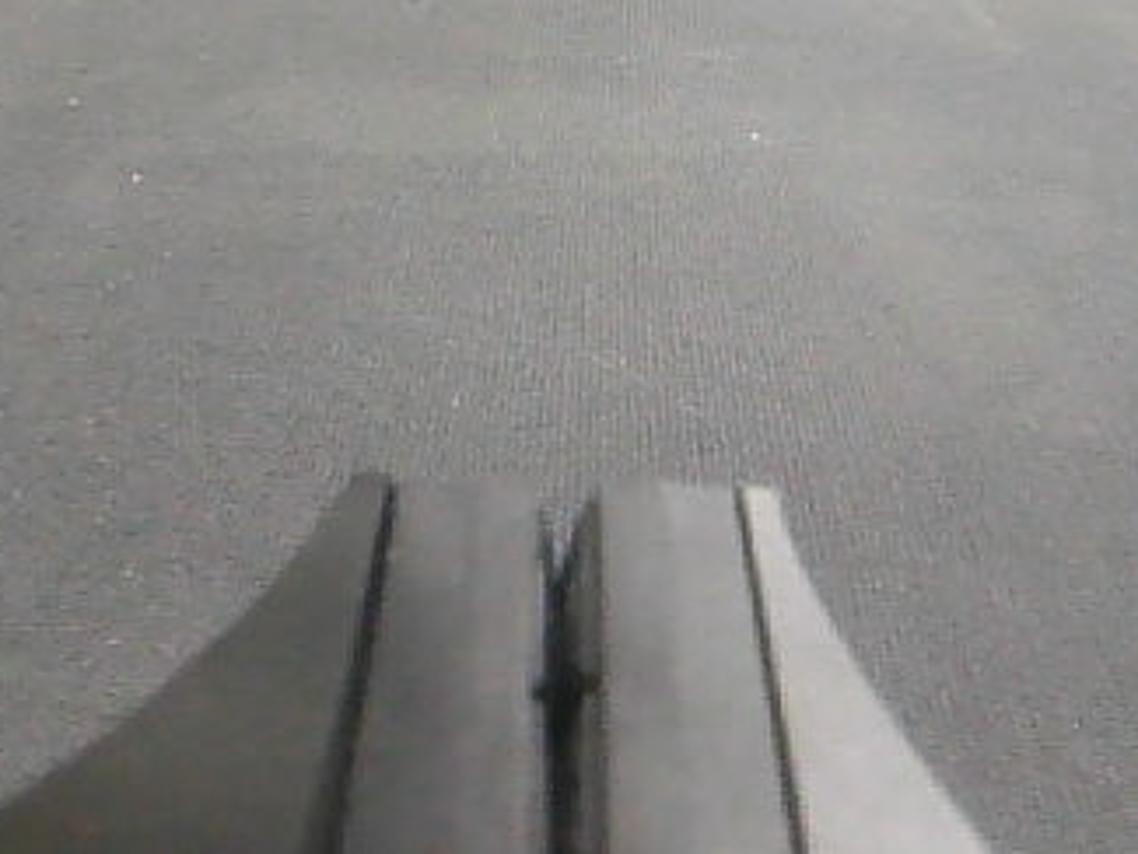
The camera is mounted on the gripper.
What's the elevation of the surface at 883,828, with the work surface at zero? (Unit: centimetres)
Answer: It's 15.4 cm up.
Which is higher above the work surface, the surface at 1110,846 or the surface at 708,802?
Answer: The surface at 708,802 is higher.
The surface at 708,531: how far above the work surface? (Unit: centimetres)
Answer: Its height is 15.1 cm.
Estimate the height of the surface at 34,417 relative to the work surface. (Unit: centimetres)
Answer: Its height is 0.0 cm.
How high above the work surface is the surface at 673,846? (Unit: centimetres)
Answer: Its height is 15.3 cm.
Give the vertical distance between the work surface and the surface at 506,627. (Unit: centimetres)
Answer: Its height is 15.1 cm.
